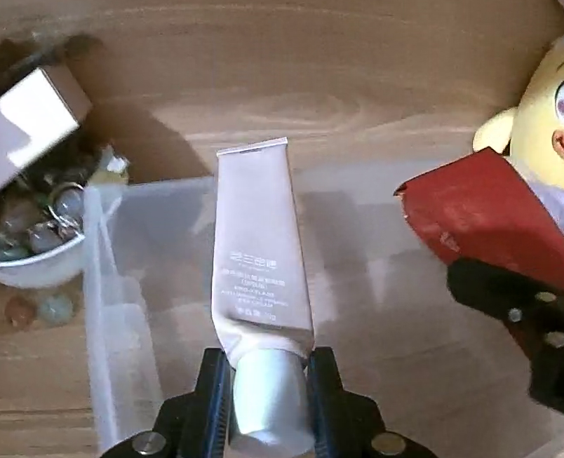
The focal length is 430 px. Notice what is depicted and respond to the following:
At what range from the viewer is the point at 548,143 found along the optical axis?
0.26 metres

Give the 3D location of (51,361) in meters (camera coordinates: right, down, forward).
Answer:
(-0.117, 0.066, 0.189)

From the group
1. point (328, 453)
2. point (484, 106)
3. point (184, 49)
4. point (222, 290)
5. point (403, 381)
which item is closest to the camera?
point (328, 453)

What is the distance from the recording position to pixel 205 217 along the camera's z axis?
199mm

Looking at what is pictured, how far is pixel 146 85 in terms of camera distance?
24.3 centimetres

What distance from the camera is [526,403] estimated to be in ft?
0.66

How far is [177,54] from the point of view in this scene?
23.6 centimetres

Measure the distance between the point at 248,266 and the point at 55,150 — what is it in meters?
0.14

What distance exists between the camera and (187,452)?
0.07m

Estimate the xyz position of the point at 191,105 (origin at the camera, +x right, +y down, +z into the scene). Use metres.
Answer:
(-0.057, -0.079, 0.262)

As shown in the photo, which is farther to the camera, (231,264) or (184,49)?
(184,49)

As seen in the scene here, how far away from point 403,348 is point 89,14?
0.832 ft

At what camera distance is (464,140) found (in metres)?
0.34

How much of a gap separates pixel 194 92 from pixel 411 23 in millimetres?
152

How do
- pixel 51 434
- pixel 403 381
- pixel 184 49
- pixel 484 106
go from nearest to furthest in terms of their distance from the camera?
1. pixel 51 434
2. pixel 403 381
3. pixel 184 49
4. pixel 484 106

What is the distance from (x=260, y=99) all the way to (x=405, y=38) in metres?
0.11

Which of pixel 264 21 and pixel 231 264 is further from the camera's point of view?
pixel 264 21

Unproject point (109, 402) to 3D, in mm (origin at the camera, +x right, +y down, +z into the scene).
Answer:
(-48, 48, 106)

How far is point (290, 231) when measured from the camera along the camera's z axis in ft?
0.50

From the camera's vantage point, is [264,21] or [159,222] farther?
[264,21]

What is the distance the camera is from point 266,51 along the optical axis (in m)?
0.25

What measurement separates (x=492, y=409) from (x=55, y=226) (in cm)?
24.1

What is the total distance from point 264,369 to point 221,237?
0.05m
